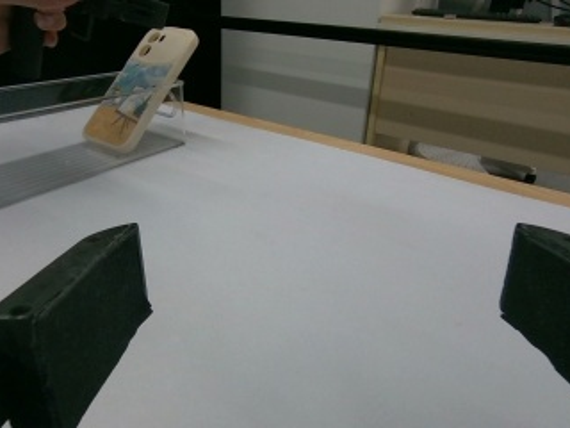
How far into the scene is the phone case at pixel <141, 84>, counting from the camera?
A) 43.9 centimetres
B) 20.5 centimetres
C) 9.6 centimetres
A
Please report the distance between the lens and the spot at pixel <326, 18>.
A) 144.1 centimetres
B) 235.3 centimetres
A
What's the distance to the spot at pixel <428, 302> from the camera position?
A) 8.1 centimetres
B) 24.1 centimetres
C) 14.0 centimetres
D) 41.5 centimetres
B
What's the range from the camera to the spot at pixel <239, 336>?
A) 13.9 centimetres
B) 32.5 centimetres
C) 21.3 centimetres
C
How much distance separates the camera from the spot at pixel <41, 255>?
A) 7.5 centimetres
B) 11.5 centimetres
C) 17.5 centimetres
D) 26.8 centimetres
D
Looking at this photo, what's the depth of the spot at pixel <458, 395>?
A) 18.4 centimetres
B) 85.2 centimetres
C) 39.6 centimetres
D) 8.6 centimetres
A
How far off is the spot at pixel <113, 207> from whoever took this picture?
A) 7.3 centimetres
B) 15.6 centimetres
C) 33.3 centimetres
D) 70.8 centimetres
C
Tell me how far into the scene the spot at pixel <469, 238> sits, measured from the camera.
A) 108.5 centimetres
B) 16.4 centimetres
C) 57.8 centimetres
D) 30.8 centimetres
D
